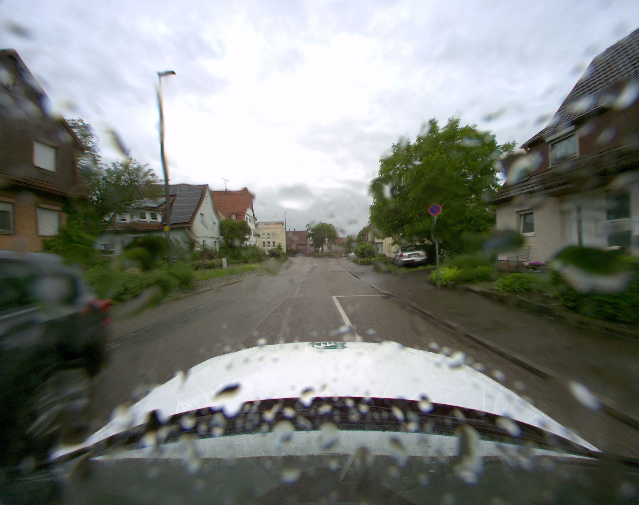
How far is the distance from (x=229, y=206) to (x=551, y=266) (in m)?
42.7

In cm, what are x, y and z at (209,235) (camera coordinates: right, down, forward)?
(-1226, -162, 2558)

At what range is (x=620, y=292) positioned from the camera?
3663 millimetres

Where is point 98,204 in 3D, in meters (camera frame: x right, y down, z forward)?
(-13.48, -2.77, 14.32)

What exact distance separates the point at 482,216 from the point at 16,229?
22.4m

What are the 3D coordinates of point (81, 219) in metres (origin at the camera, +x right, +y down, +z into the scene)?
(-11.22, -1.47, 11.06)

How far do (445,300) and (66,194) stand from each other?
15269 mm

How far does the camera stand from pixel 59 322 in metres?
2.00

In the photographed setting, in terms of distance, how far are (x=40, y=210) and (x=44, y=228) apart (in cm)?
68

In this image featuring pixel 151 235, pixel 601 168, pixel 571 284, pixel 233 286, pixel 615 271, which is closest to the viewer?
pixel 615 271

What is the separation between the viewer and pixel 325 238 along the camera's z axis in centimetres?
6673

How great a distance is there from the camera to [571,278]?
14.2 feet

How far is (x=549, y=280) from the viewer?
4852 millimetres

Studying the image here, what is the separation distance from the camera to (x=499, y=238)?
10.5 metres

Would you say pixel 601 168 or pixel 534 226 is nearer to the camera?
pixel 601 168

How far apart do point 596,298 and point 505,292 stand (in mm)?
2006

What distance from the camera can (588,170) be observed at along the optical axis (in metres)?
6.87

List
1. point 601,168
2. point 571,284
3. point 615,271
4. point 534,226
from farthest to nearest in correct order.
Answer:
point 534,226 > point 601,168 > point 571,284 > point 615,271

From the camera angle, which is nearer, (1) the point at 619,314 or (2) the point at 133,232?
(1) the point at 619,314

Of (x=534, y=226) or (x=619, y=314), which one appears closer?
(x=619, y=314)

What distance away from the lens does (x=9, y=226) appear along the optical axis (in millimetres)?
10527

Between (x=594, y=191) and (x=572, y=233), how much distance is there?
136 cm

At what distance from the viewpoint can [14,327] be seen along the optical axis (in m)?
1.77
